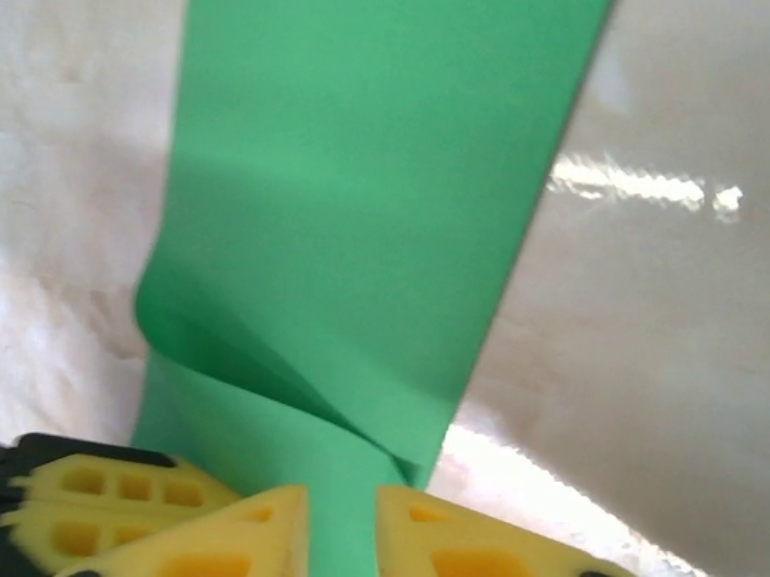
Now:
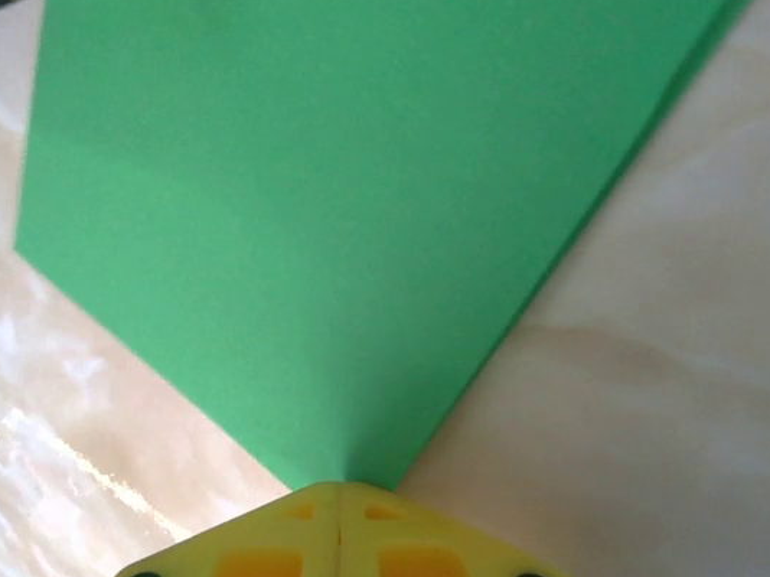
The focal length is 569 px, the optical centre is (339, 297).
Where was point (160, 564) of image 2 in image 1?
on the gripper
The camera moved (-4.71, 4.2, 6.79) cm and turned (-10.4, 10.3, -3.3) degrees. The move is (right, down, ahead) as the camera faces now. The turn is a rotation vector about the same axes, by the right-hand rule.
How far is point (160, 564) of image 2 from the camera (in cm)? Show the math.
Match in image 1: it moves with the camera, so can't triangulate
Depth ≈ 6.6 cm
